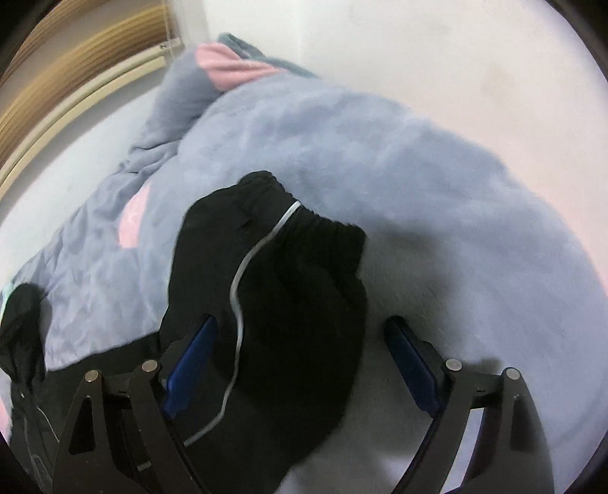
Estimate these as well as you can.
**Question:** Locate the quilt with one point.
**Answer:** (380, 160)

